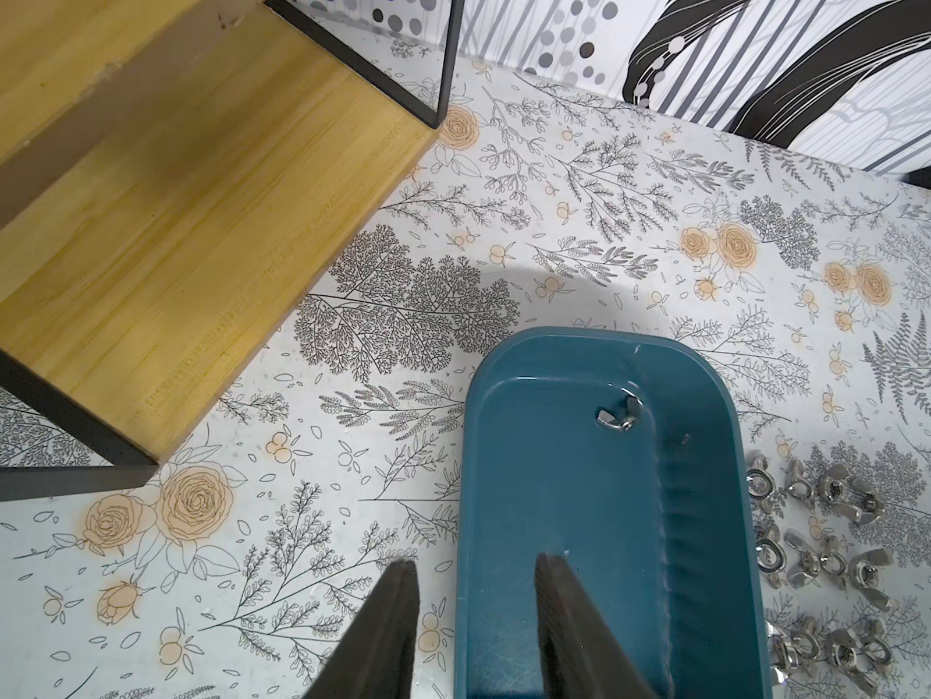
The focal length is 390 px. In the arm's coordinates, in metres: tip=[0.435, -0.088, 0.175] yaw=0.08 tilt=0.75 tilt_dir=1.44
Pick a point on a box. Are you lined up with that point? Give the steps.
Box: at (558, 483)
Going straight down, the gripper lands at: (420, 506)
Gap right in the picture ≈ 0.092 m
Gap up in the picture ≈ 0.012 m
Picture right, in the arm's axes = (cos(yaw), sin(yaw)) = (cos(0.08), sin(0.08)) = (0.997, 0.080)
Picture up, in the arm's axes = (-sin(yaw), cos(yaw)) = (-0.080, 0.997)
Move = gap right · picture right + gap up · picture up = 0.092 · (0.997, 0.080) + 0.012 · (-0.080, 0.997) = (0.091, 0.019) m
Target = tip + move = (0.435, -0.088) + (0.091, 0.019) = (0.526, -0.069) m
Distance to move = √(0.091² + 0.019²) = 0.093 m
Lined up (within 0.02 m)? 0.093 ≥ 0.02, so no
